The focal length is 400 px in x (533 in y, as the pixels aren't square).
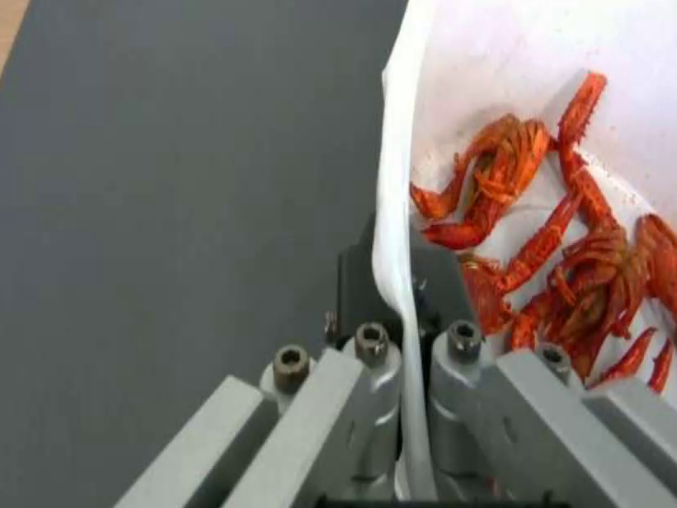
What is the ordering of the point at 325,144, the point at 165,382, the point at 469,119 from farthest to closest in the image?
the point at 325,144
the point at 469,119
the point at 165,382

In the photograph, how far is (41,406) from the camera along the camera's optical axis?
16.4cm

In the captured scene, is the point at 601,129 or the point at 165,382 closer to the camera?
the point at 165,382

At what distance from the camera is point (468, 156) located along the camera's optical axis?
20.6 cm

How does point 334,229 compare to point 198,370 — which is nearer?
point 198,370

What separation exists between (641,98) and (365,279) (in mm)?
175

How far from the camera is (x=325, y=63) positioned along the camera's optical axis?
0.284 m

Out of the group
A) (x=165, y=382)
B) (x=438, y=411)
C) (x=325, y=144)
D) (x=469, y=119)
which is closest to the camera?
(x=438, y=411)

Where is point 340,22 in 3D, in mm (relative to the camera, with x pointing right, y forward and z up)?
(2, 309, 136)

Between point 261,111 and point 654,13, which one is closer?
point 654,13

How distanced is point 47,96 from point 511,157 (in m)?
0.261

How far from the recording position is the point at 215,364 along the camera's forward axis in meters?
0.180

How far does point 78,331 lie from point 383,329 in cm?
14.5

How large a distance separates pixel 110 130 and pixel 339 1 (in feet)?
0.622

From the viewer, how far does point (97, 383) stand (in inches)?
6.69

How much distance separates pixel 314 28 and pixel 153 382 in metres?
0.221

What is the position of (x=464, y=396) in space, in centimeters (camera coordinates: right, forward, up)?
(3.0, 9.4, -2.5)

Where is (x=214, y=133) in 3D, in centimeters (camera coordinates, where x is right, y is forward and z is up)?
(-7.3, 24.0, 5.4)

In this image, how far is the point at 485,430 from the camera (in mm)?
90

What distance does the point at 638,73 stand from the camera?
0.622ft

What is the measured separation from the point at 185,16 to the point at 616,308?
30.2 cm

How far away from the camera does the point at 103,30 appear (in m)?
0.267

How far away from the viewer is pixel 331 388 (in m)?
0.082
